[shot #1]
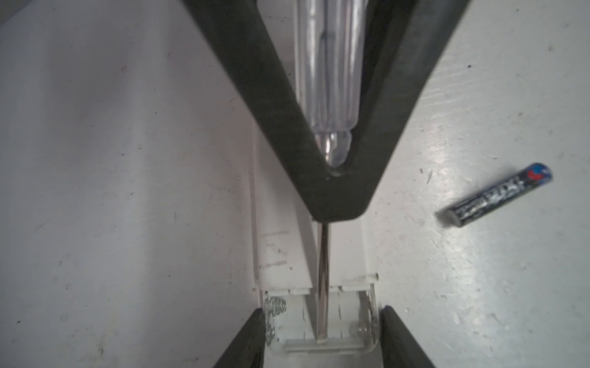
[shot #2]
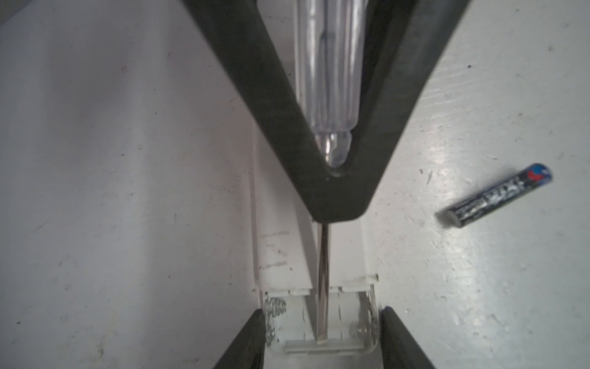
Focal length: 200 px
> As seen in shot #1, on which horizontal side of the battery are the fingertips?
left
